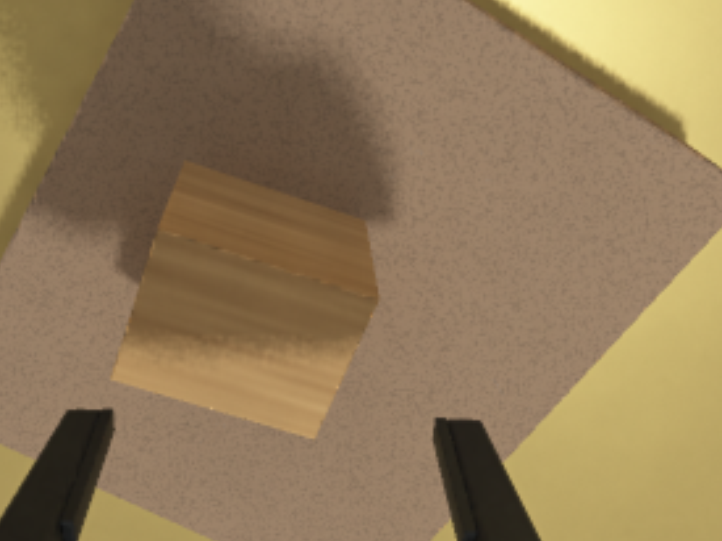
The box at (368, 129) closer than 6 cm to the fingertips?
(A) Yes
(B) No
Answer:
(B) No
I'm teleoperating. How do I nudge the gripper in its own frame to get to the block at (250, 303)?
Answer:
Left 1 cm, up 1 cm, forward 3 cm.
